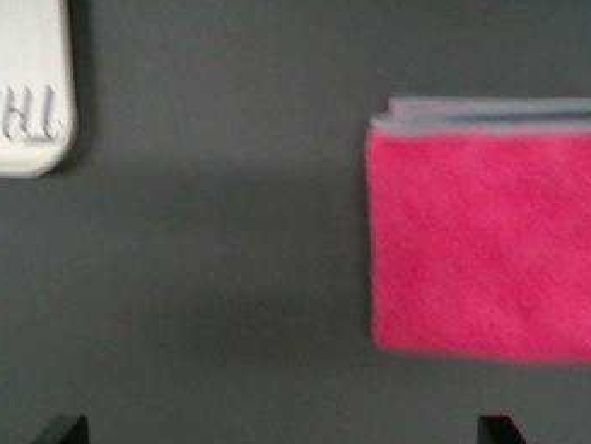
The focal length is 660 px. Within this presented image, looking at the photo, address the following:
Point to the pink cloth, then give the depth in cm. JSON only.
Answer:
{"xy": [501, 241], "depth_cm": 30.8}

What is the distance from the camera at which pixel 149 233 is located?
370mm

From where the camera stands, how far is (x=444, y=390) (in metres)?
0.344

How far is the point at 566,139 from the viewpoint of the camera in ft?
0.949

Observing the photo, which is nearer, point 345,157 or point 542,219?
point 542,219

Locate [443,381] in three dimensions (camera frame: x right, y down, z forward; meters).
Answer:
(0.077, 0.083, 0.343)

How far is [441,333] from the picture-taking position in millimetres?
325

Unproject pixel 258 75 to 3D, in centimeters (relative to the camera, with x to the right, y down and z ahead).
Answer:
(-1.8, -7.4, 33.4)

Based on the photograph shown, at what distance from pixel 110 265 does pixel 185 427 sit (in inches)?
4.13

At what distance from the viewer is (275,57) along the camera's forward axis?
32.9 centimetres

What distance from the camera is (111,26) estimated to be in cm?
35.0

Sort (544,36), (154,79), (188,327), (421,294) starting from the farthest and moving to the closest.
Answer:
(188,327) > (154,79) > (421,294) > (544,36)

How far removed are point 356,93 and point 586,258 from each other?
0.436 feet

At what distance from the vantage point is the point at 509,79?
0.302 metres

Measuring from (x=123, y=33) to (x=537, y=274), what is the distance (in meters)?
0.242

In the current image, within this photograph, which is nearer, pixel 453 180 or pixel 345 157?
pixel 453 180

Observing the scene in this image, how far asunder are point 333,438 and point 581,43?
0.239 metres

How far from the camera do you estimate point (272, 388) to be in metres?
0.371
